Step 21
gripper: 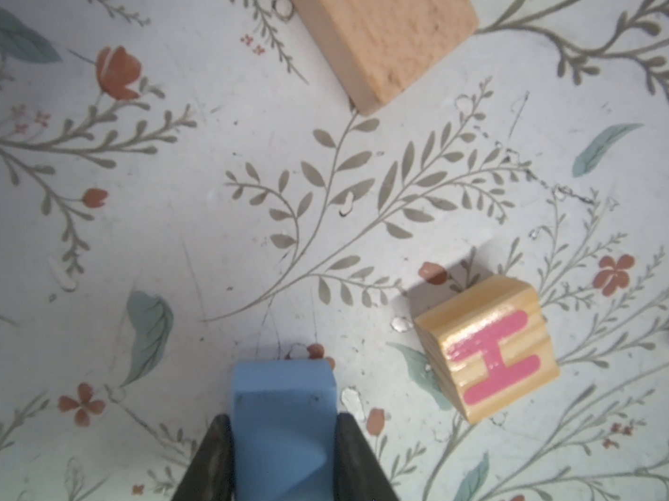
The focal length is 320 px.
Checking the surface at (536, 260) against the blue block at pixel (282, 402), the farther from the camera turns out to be the surface at (536, 260).
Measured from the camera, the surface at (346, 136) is 0.091 meters away.
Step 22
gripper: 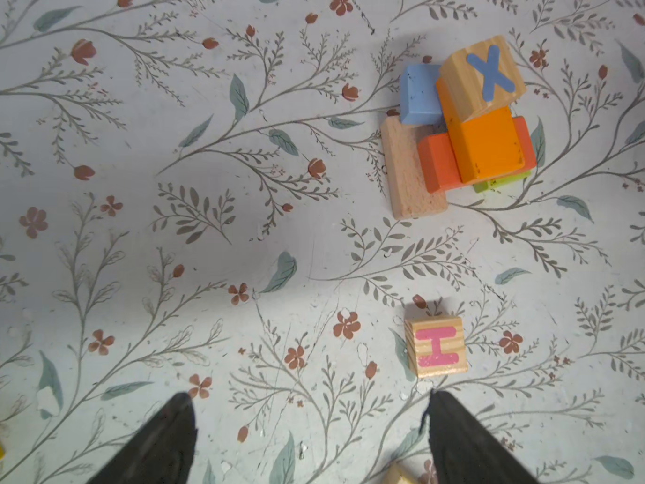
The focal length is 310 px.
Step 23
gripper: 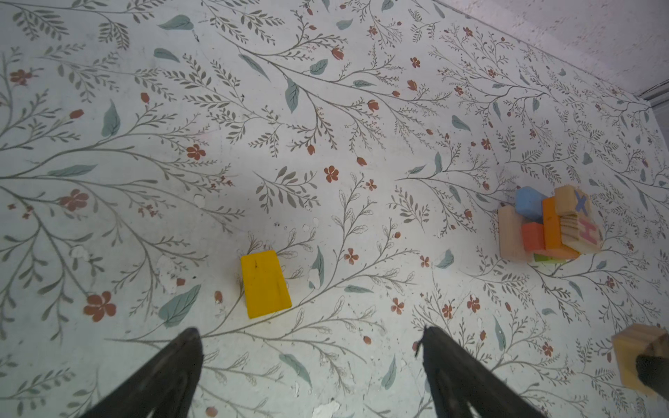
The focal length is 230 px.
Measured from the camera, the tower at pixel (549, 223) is 0.260 meters away.
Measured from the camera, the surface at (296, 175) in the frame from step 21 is 0.089 meters away.
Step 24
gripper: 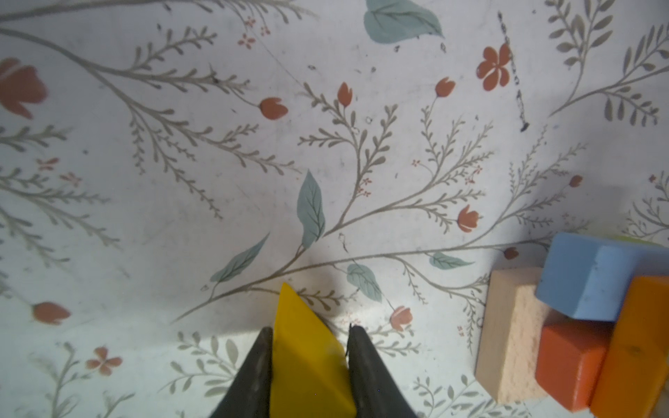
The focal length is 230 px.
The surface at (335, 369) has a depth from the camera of 0.081 meters.
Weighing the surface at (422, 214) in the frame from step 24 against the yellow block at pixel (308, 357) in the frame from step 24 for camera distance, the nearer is the yellow block at pixel (308, 357) in the frame from step 24.
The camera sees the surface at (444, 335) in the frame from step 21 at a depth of 0.092 meters.
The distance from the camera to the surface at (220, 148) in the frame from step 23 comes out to 0.216 meters.
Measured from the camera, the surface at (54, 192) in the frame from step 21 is 0.075 meters away.
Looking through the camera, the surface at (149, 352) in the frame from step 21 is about 0.087 meters away.
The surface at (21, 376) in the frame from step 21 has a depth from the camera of 0.079 meters.
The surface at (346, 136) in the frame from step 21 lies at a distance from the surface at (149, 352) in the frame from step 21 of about 0.082 meters.
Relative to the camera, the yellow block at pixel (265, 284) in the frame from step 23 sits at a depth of 0.173 meters.
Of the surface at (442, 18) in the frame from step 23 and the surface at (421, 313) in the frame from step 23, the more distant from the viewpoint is the surface at (442, 18) in the frame from step 23.
